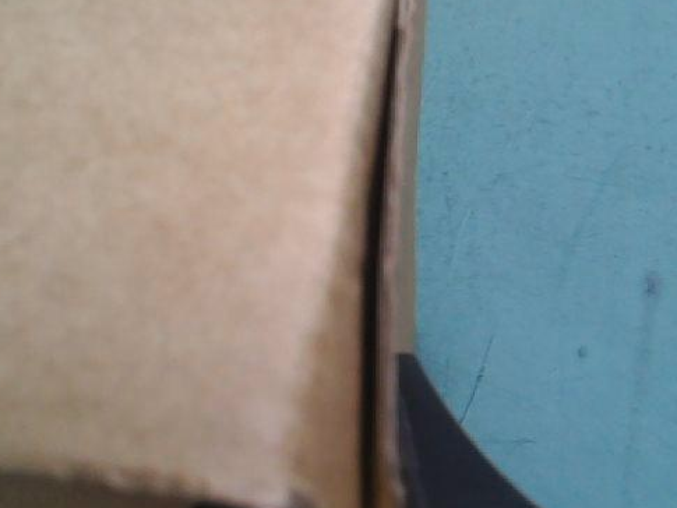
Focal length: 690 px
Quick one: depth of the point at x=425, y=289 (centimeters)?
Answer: The range from the camera to the point at x=425, y=289 is 26.2 centimetres.
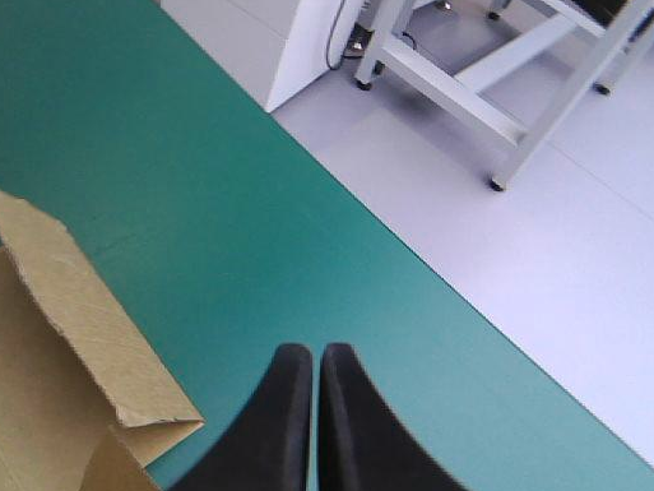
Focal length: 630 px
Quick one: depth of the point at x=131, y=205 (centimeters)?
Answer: The range from the camera to the point at x=131, y=205 is 48.6 centimetres.
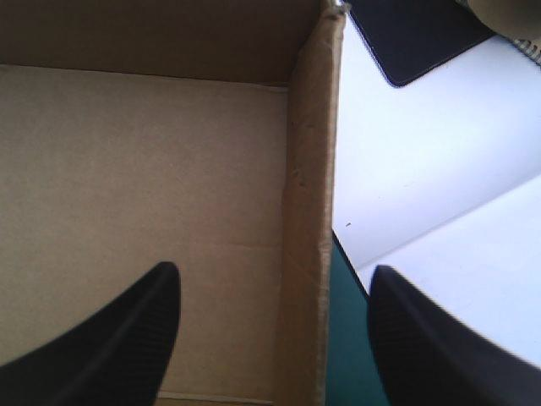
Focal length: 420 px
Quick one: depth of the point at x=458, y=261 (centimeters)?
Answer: The range from the camera to the point at x=458, y=261 is 24.5 centimetres.
